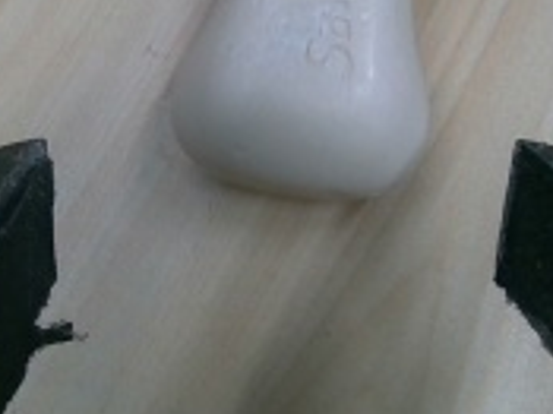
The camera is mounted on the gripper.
how far away is the spot at pixel (222, 377) from the camera in this shot
[mm] Just the number. 149
Could you check if the spot at pixel (1, 64) is closer to the camera than 400 mm? Write 1 for yes and 0 for no. 1
How far does the spot at pixel (178, 83) sit from the spot at pixel (222, 377), in mm? Just the number. 63
Please tell me the depth of the spot at pixel (469, 96) as seen from the camera. [mm] Just the number. 160
Depth to the spot at pixel (17, 58), please. [mm] Just the number. 165
The spot at pixel (320, 311) and the spot at pixel (1, 64): distance, in mm? Just the number. 98
Checking: how far is the spot at pixel (320, 311) from my camera right now, in mm? Just the number. 152
distance camera the spot at pixel (102, 317)
[mm] Just the number. 152
